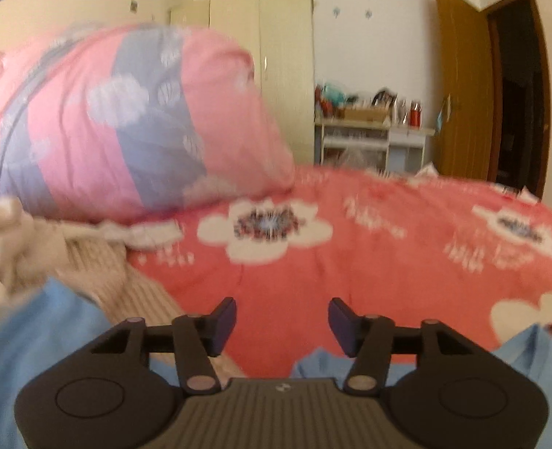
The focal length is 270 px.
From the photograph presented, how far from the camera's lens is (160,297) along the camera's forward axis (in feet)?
0.864

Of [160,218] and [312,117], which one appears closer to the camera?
[160,218]

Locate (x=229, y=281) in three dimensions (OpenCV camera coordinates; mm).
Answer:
(-55, 67, 317)

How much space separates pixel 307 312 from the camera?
0.263 metres

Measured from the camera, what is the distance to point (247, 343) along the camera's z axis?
224 mm

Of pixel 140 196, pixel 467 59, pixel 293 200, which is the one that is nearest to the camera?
pixel 140 196

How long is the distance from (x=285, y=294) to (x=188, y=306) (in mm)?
106

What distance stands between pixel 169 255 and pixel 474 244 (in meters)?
0.482

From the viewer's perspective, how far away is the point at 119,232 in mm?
350

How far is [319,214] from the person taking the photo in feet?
1.682

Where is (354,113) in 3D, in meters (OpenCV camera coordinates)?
(0.521, -0.750, 1.675)

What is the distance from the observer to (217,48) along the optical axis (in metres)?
0.490

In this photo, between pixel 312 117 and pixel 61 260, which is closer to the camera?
pixel 61 260

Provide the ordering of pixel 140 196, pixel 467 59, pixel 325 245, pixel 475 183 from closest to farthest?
pixel 325 245
pixel 140 196
pixel 475 183
pixel 467 59

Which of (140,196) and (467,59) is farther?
(467,59)

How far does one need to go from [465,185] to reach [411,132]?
102.7 centimetres

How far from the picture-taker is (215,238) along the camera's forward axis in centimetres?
42.9

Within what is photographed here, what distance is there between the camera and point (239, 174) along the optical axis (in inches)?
21.05

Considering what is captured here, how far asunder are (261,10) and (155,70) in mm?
1556

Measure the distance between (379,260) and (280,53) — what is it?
5.572 feet

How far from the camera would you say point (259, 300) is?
0.282 m

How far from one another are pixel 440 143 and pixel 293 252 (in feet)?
6.061

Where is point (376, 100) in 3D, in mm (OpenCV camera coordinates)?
(764, -967, 1867)
